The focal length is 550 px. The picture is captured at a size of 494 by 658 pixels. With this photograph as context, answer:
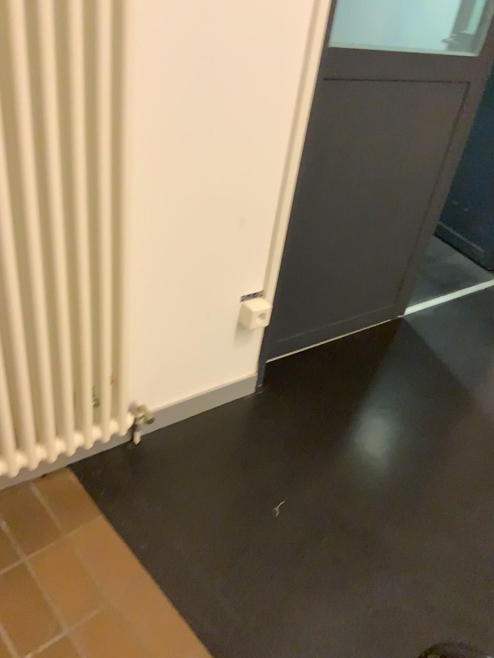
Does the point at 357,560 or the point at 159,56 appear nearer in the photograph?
the point at 159,56

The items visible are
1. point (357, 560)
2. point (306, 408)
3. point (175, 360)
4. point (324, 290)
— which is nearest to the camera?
point (357, 560)

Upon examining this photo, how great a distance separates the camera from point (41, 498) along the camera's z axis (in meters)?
1.40

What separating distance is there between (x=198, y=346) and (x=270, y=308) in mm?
250

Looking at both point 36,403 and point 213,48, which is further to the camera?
point 36,403

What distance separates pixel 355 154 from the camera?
171 cm

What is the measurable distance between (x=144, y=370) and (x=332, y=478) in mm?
623

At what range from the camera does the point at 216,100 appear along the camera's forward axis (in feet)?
3.95

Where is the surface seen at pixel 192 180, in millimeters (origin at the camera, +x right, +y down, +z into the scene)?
(-128, -343, 1280)

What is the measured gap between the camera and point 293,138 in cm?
138

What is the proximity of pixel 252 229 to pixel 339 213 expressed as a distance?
1.53 feet

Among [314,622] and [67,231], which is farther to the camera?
[314,622]

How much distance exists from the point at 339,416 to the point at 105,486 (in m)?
0.78

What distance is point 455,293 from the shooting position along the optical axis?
2.67 metres

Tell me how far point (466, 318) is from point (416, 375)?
571 mm

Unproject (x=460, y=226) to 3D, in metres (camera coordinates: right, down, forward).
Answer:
(1.20, -0.57, 3.12)

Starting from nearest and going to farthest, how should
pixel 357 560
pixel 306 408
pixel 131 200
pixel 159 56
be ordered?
1. pixel 159 56
2. pixel 131 200
3. pixel 357 560
4. pixel 306 408

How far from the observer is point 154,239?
4.27 ft

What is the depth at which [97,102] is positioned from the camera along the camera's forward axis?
0.96m

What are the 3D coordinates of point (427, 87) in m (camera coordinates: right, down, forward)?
(0.57, -0.76, 1.74)

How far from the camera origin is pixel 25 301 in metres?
1.11

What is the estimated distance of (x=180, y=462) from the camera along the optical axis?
1.56 meters

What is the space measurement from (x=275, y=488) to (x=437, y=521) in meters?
0.45
